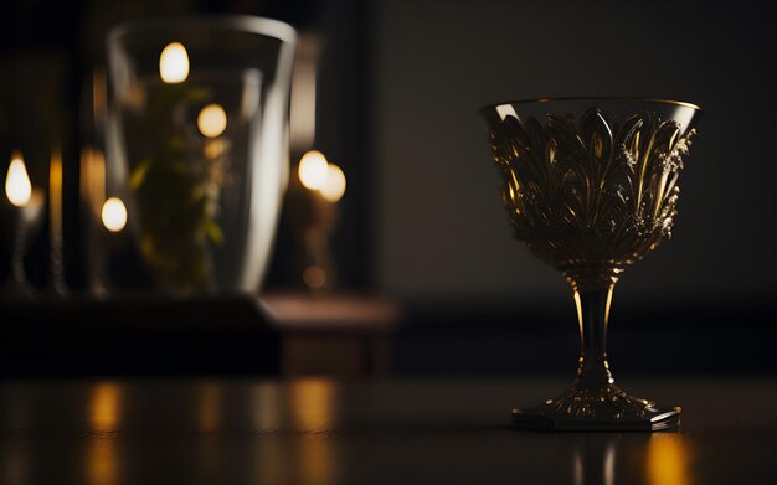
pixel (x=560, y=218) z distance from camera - 84.7 cm
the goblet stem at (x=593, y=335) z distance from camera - 85.7 cm
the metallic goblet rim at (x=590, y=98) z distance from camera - 83.3 cm
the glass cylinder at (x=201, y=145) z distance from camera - 159.1 cm
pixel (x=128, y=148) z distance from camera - 160.5 cm
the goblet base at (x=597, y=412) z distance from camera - 83.7 cm
